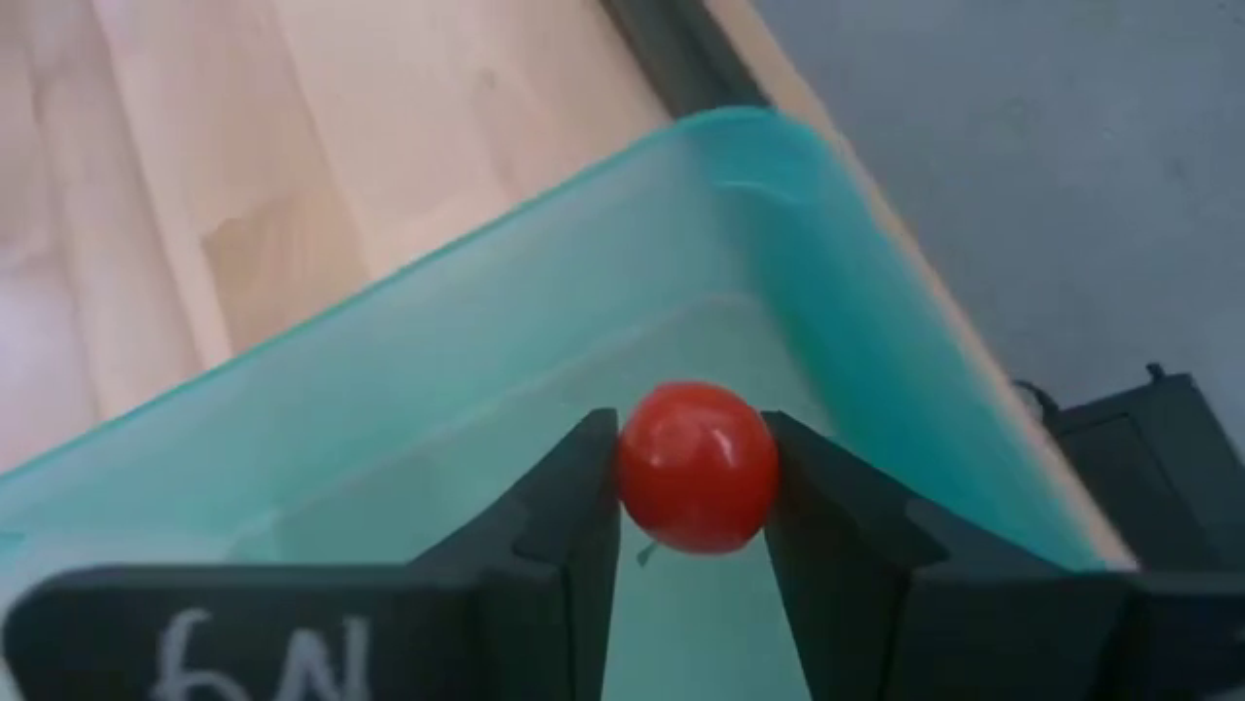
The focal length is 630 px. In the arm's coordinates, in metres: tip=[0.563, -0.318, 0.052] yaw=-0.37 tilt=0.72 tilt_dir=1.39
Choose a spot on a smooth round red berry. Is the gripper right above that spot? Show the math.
Smooth round red berry: pixel (699, 464)
Going straight down, the gripper lands at: (680, 458)
Gap right in the picture ≈ 0.004 m
Gap up in the picture ≈ -0.005 m
Picture right, in the arm's axes = (cos(yaw), sin(yaw)) = (cos(-0.37), sin(-0.37)) = (0.932, -0.362)
Picture up, in the arm's axes = (-sin(yaw), cos(yaw)) = (0.362, 0.932)
Move = gap right × picture right + gap up × picture up = 0.004 × (0.932, -0.362) + (-0.005) × (0.362, 0.932) = (0.002, -0.006) m
Goal = tip + move = (0.563, -0.318) + (0.002, -0.006) = (0.565, -0.324) m
Length of the move = √(0.002² + (-0.006)²) = 0.006 m
Lined up (within 0.02 m)? 0.006 < 0.02, so yes
